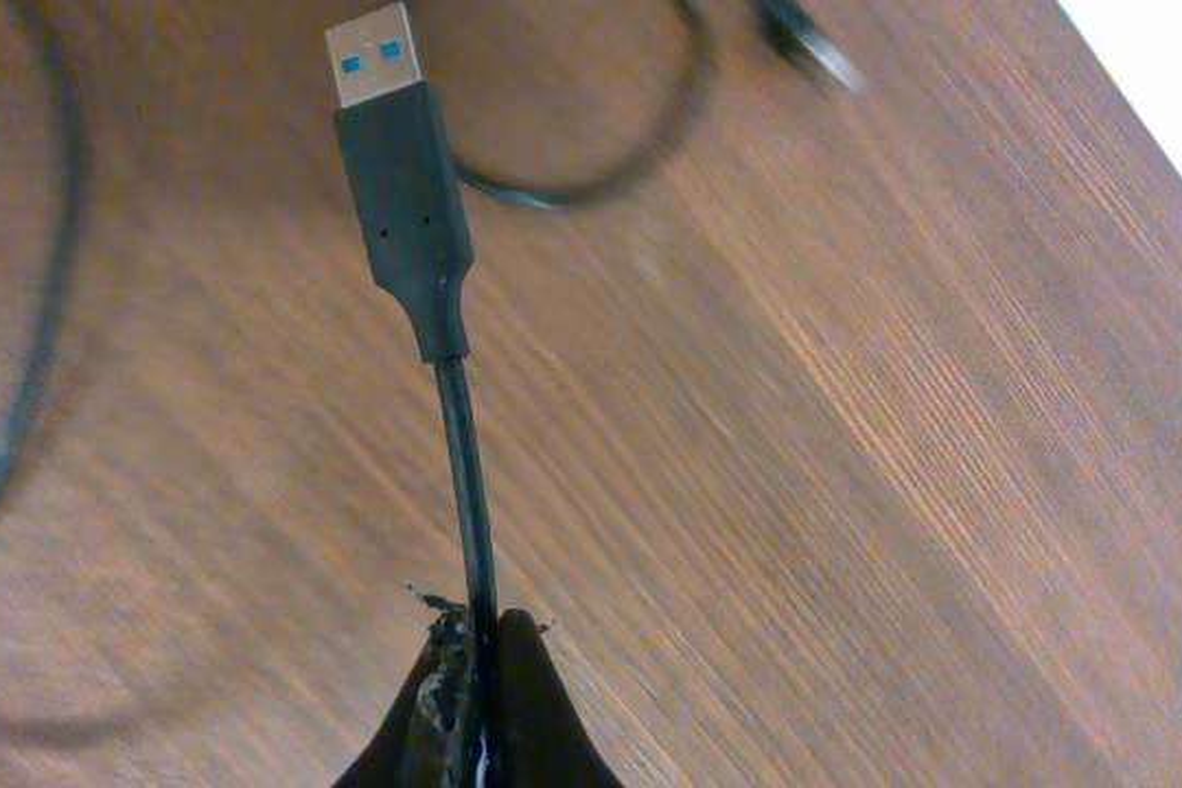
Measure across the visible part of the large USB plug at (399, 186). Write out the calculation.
Physical size ≈ 1.4 cm
Opposite edges: (353, 198), (455, 173)
Size in the image = √((455 - 353)² + (198 - 173)²) = 105 px
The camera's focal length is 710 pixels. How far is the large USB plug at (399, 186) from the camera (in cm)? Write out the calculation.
Distance from the camera = focal length · physical size / size in the image = 710 · 1.4 / 105 = 9.5 cm
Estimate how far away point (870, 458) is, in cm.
19.4
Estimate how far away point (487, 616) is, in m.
0.09
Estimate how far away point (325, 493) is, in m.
0.16
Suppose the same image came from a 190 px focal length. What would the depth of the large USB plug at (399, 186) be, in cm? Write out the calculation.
Distance from the camera = focal length · physical size / size in the image = 190 · 1.4 / 105 = 2.5 cm
